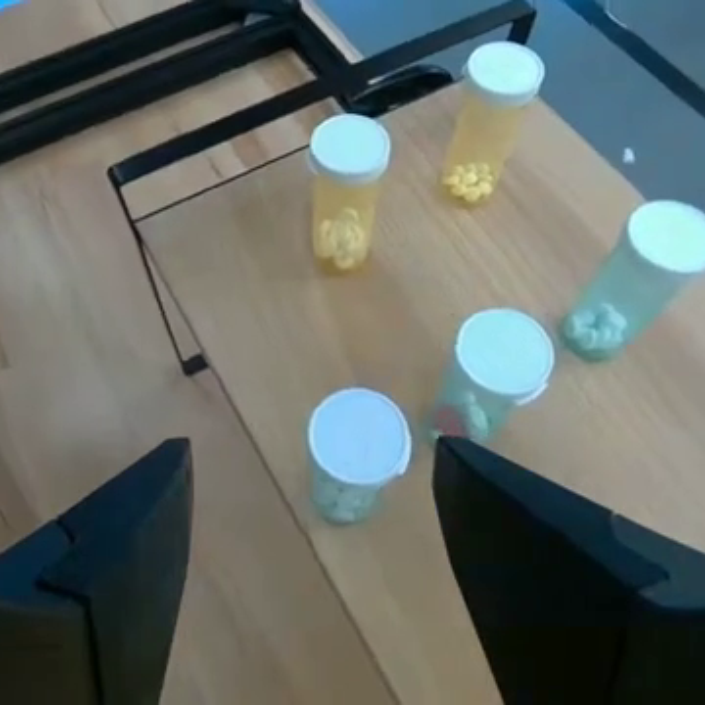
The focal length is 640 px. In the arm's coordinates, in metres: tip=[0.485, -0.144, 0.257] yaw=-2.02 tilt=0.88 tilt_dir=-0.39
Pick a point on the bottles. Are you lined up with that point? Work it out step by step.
Bottles: pixel (353, 455)
Where the gripper would land, going straight down: (320, 581)
Error right in the image ≈ 0.008 m
Error up in the image ≈ 0.020 m
Image right, in the arm's axes = (cos(yaw), sin(yaw)) = (cos(-2.02), sin(-2.02)) = (-0.434, -0.901)
Image up, in the arm's axes = (-sin(yaw), cos(yaw)) = (0.901, -0.434)
Move = error right × image right + error up × image up = 0.008 × (-0.434, -0.901) + 0.020 × (0.901, -0.434) = (0.015, -0.016) m
Target = tip + move = (0.485, -0.144) + (0.015, -0.016) = (0.500, -0.160) m
Length of the move = √(0.015² + (-0.016)²) = 0.022 m
Lined up (within 0.02 m)? 0.022 ≥ 0.02, so no
